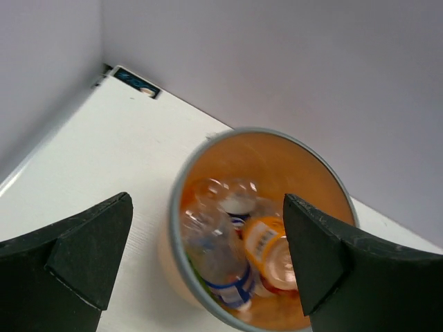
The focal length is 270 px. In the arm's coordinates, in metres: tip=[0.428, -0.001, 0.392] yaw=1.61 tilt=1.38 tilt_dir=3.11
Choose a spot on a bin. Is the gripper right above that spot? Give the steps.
Bin: pixel (177, 208)
Where the gripper would land: (134, 273)
Gap right in the image ≈ 0.013 m
Gap up in the image ≈ 0.039 m
Image right, in the arm's axes = (cos(yaw), sin(yaw)) = (cos(1.61), sin(1.61)) = (-0.039, 0.999)
Image up, in the arm's axes = (-sin(yaw), cos(yaw)) = (-0.999, -0.039)
Move = gap right × image right + gap up × image up = 0.013 × (-0.039, 0.999) + 0.039 × (-0.999, -0.039) = (-0.039, 0.011) m
Target = tip + move = (0.428, -0.001) + (-0.039, 0.011) = (0.389, 0.010) m
Length of the move = √((-0.039)² + 0.011²) = 0.041 m
Lined up (within 0.02 m)? 0.041 ≥ 0.02, so no
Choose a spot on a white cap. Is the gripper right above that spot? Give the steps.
White cap: pixel (239, 204)
Where the gripper would land: (134, 273)
Gap right in the image ≈ 0.115 m
Gap up in the image ≈ 0.082 m
Image right, in the arm's axes = (cos(yaw), sin(yaw)) = (cos(1.61), sin(1.61)) = (-0.039, 0.999)
Image up, in the arm's axes = (-sin(yaw), cos(yaw)) = (-0.999, -0.039)
Move = gap right × image right + gap up × image up = 0.115 × (-0.039, 0.999) + 0.082 × (-0.999, -0.039) = (-0.086, 0.112) m
Target = tip + move = (0.428, -0.001) + (-0.086, 0.112) = (0.342, 0.111) m
Length of the move = √((-0.086)² + 0.112²) = 0.141 m
Lined up (within 0.02 m)? 0.141 ≥ 0.02, so no
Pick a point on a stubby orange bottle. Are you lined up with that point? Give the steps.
Stubby orange bottle: pixel (268, 250)
Where the gripper would land: (134, 273)
Gap right in the image ≈ 0.131 m
Gap up in the image ≈ 0.010 m
Image right, in the arm's axes = (cos(yaw), sin(yaw)) = (cos(1.61), sin(1.61)) = (-0.039, 0.999)
Image up, in the arm's axes = (-sin(yaw), cos(yaw)) = (-0.999, -0.039)
Move = gap right × image right + gap up × image up = 0.131 × (-0.039, 0.999) + 0.010 × (-0.999, -0.039) = (-0.015, 0.130) m
Target = tip + move = (0.428, -0.001) + (-0.015, 0.130) = (0.413, 0.129) m
Length of the move = √((-0.015)² + 0.130²) = 0.131 m
Lined up (within 0.02 m)? 0.131 ≥ 0.02, so no
